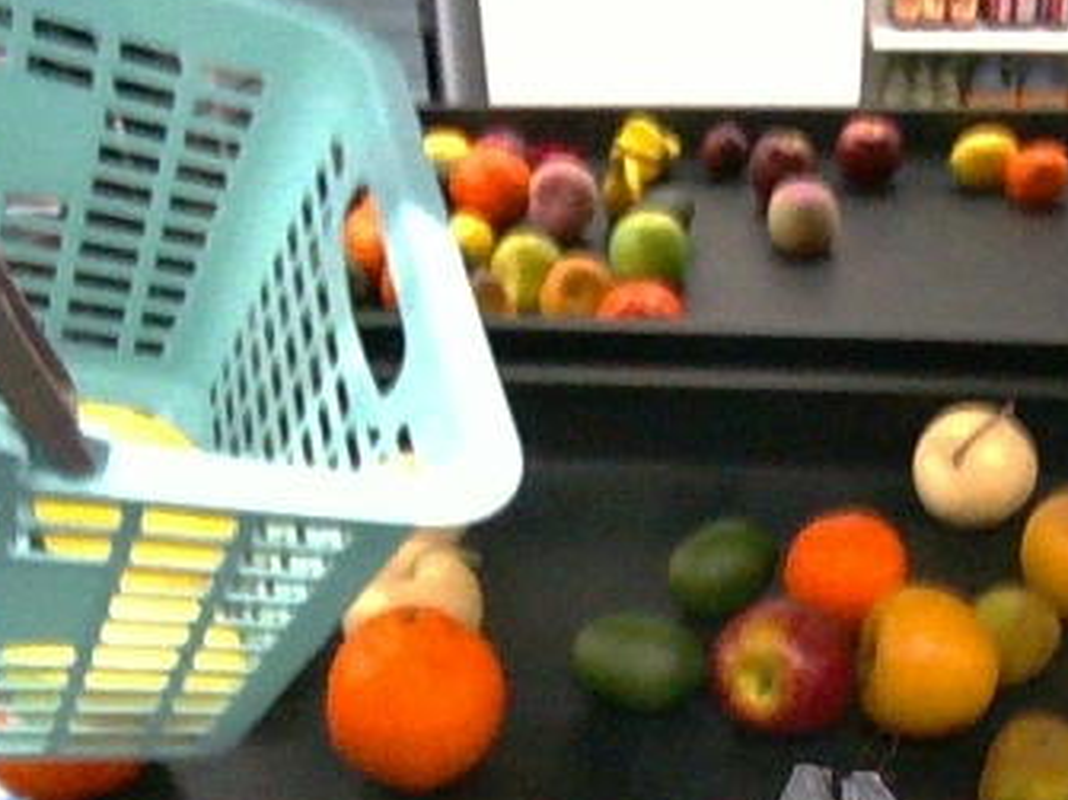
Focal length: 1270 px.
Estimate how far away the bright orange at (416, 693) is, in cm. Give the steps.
Actual size ≈ 9.5 cm
Edge pixels: (374, 779), (454, 619)
Apparent size = √((454 − 374)² + (779 − 619)²) = 179 px
Distance = focal length × actual size ÷ apparent size = 1270 × 9.5 ÷ 179 = 67.4 cm
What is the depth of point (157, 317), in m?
0.569
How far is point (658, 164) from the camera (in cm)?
178.0
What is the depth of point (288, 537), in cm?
37.4
